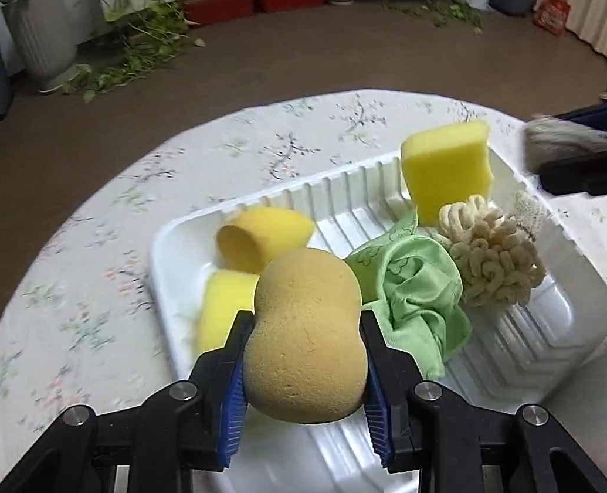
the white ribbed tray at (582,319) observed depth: 20 cm
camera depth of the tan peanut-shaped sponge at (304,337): 8 cm
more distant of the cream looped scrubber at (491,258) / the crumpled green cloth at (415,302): the cream looped scrubber
